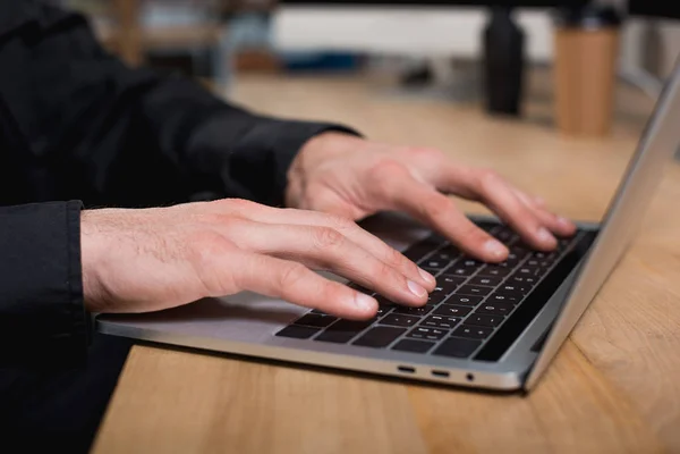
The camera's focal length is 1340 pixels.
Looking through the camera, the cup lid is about 58 inches away.
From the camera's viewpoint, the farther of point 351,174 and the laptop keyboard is point 351,174.
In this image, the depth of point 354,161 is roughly 43 inches.
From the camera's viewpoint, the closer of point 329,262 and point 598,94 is point 329,262.
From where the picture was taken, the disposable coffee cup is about 59 inches away.
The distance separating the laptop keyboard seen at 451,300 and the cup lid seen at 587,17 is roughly 27 inches.
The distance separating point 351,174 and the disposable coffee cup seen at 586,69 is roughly 20 inches.
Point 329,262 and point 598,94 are 27 inches apart.
